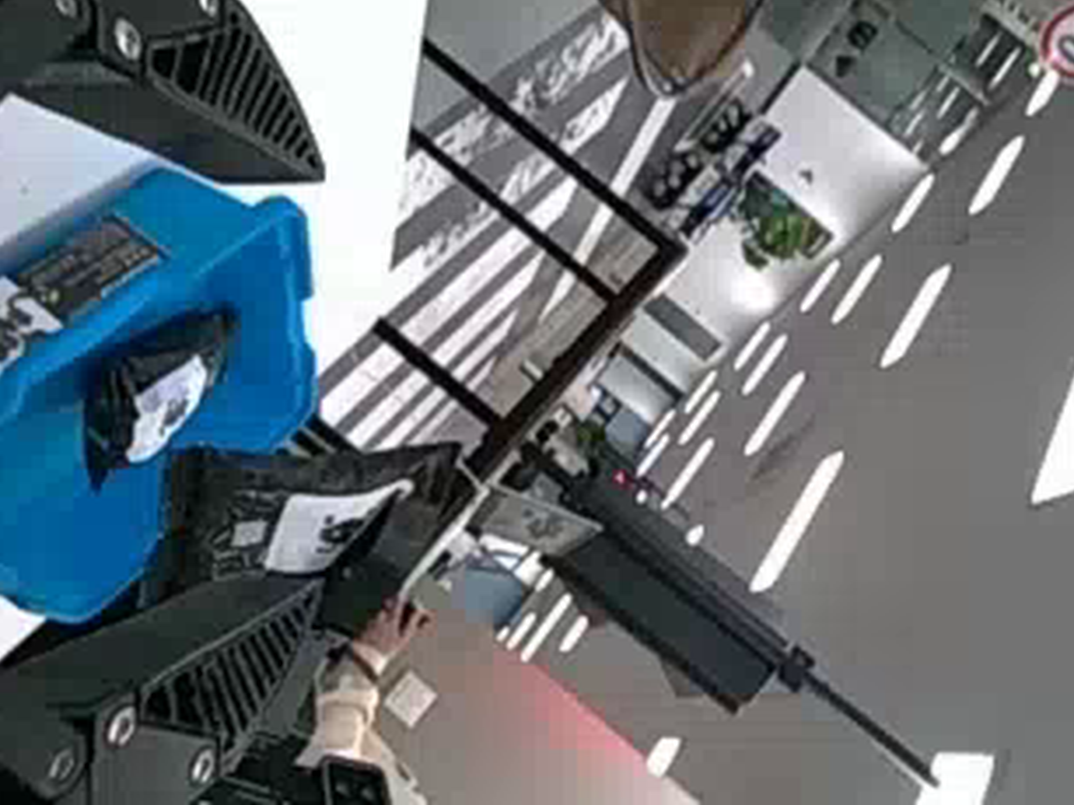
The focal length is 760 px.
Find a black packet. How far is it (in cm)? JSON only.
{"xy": [152, 386], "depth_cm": 45.6}
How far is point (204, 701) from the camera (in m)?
0.128
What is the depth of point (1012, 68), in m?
9.234
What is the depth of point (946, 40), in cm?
905.8
